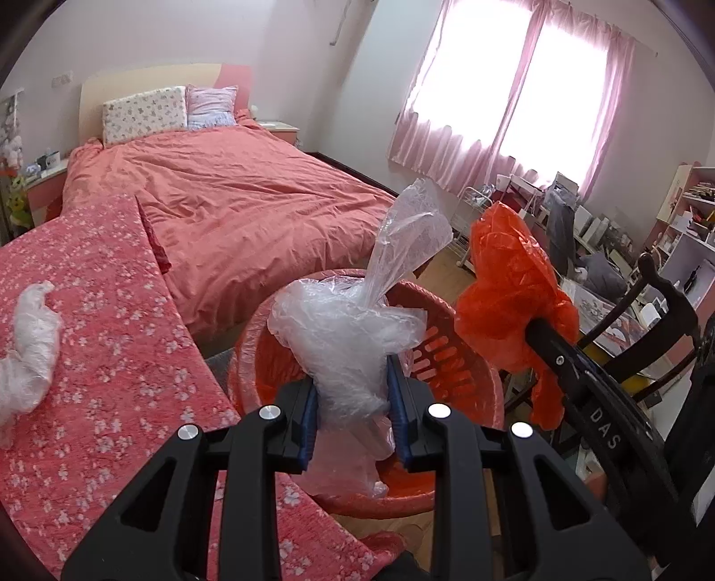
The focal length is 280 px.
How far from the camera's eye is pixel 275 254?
2.338 feet

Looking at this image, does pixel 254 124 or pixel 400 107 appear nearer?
pixel 254 124

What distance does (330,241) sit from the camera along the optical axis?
839mm

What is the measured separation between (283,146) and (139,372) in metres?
1.770

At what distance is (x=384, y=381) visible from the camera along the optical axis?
113 millimetres

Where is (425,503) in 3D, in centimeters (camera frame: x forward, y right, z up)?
(16.6, 5.4, -16.6)

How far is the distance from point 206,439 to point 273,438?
0.021 metres

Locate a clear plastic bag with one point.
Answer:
[344, 340]

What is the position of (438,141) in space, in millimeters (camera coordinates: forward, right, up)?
(2153, 741, 1372)

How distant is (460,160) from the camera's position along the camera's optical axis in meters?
2.055

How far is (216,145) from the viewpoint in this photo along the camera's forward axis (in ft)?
4.496

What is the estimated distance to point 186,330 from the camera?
0.211m

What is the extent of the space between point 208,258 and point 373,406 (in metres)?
0.659

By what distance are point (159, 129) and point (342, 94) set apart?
2.067 m

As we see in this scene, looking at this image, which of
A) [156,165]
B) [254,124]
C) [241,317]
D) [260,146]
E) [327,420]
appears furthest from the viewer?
[254,124]

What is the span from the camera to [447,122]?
2.021m

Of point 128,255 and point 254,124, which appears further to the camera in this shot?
point 254,124

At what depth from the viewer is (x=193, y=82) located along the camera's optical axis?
1.408 meters
